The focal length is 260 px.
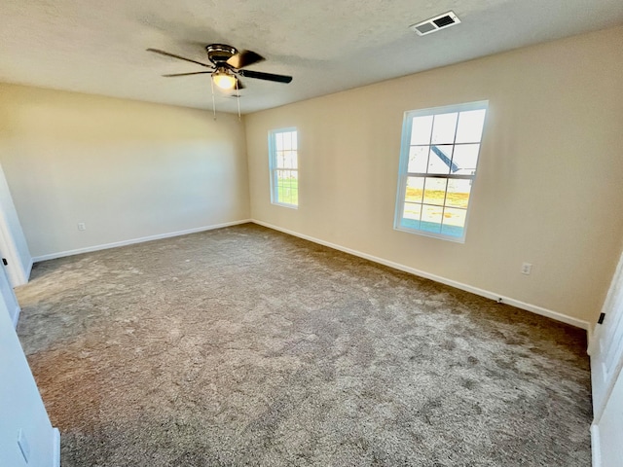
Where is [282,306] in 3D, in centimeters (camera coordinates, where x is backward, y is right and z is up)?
(-263, -29, -75)

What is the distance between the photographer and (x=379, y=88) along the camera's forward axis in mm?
3260

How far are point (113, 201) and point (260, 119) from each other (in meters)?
3.04

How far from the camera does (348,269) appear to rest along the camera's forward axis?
3506 mm

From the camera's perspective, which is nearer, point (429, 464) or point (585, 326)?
point (429, 464)

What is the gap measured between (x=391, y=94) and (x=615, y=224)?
2.43m

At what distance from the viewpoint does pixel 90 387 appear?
1698mm

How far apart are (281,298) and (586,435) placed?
2.31m

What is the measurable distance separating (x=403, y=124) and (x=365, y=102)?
647 mm

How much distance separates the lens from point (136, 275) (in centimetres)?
334

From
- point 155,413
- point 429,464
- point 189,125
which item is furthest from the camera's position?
point 189,125

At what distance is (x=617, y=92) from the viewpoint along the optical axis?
1.91 metres

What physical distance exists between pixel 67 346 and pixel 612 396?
11.6 ft

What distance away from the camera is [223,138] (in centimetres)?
538

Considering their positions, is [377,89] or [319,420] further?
[377,89]

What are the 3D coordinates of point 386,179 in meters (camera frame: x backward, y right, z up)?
(-3.42, 1.00, 0.72)

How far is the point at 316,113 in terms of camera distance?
411 cm

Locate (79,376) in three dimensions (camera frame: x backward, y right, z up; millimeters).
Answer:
(-1791, -1609, -988)

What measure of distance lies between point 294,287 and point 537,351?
222cm

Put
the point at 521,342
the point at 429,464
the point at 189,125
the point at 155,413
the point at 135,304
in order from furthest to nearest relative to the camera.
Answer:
1. the point at 189,125
2. the point at 135,304
3. the point at 521,342
4. the point at 155,413
5. the point at 429,464

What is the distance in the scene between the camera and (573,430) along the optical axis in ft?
4.61

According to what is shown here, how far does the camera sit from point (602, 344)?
1793mm

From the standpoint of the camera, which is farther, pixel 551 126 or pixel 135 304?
pixel 135 304
